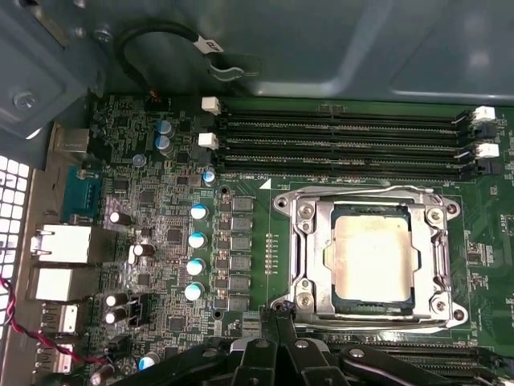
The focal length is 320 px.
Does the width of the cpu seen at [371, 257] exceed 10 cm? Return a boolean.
False
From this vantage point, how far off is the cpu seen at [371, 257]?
165 mm.
